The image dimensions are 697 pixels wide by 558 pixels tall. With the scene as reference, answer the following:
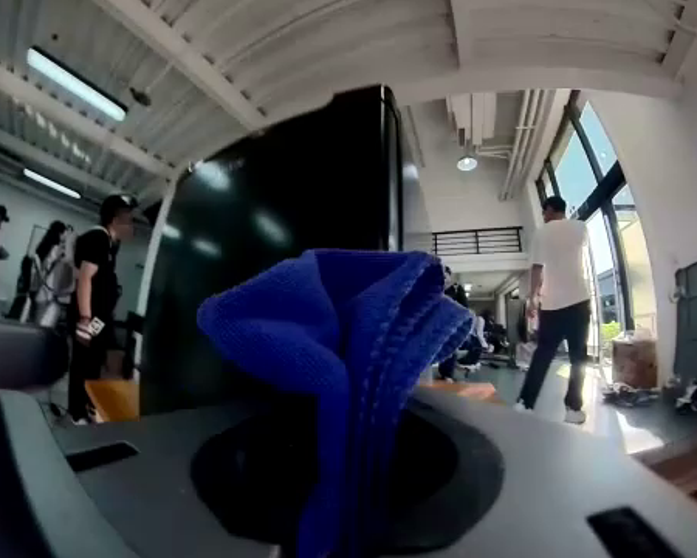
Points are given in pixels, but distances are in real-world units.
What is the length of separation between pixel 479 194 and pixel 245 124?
6099mm

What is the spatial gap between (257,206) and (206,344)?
158 millimetres

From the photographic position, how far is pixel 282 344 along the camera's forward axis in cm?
7.3

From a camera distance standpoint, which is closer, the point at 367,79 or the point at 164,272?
the point at 164,272

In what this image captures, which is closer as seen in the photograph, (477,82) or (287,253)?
(287,253)

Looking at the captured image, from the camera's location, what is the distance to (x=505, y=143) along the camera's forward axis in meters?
4.674

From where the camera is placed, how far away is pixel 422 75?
4.380ft

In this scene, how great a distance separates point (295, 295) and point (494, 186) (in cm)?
725.5

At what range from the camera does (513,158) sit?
15.269ft

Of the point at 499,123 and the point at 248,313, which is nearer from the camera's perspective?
the point at 248,313

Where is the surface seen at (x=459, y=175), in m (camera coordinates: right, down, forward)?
(3.155, -2.904, 5.897)

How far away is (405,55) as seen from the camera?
1.313 m

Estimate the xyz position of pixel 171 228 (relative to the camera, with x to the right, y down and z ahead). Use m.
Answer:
(-0.284, -0.077, 0.316)

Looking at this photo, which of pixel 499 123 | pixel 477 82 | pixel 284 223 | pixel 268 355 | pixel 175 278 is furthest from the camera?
pixel 499 123

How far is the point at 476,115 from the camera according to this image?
13.431 ft

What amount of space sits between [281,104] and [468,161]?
17.572 ft

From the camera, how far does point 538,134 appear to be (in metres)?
3.669

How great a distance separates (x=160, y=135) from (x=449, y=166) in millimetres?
6680

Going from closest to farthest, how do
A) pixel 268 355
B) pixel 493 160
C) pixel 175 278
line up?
pixel 268 355, pixel 175 278, pixel 493 160

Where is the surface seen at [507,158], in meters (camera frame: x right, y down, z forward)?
(4.284, -3.186, 5.095)

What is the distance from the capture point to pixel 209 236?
25.1cm

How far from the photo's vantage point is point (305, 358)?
2.89 inches

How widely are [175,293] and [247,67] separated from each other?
2.251 m
